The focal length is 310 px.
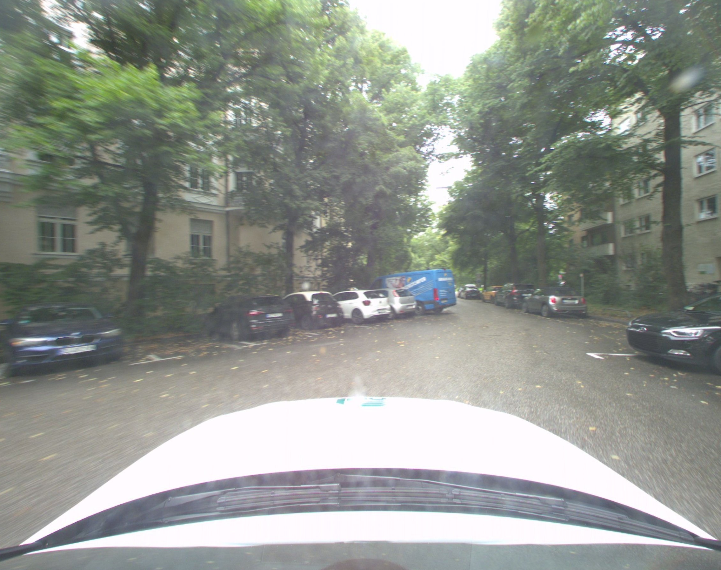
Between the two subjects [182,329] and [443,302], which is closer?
[182,329]

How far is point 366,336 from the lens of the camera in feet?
30.1

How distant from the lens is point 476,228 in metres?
32.6

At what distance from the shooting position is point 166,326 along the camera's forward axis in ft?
38.2

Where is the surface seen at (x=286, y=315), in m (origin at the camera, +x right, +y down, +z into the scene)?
(-2.38, 0.97, 9.82)

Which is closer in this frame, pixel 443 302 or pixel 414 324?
pixel 414 324

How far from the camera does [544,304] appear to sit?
48.7 feet

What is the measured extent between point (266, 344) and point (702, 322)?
9.02 meters

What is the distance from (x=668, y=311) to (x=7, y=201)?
883 inches

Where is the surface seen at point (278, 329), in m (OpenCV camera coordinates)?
(-2.54, 1.33, 9.48)

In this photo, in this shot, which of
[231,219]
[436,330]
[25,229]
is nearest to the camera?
[436,330]

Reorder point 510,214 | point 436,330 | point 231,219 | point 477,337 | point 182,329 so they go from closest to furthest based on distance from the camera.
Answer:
point 477,337, point 436,330, point 182,329, point 231,219, point 510,214

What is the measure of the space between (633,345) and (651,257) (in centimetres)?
1558

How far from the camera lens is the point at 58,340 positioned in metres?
6.09

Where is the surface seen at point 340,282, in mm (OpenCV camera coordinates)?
(-1211, -160, 17904)

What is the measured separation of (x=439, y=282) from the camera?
603 inches

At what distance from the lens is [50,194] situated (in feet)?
21.8

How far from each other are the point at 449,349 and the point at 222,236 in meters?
16.5

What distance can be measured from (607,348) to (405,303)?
26.9ft

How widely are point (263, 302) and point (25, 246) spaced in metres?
12.2

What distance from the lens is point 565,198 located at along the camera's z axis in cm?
1479

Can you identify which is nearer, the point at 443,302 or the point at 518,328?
the point at 518,328

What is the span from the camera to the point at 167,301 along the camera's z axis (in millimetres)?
11235
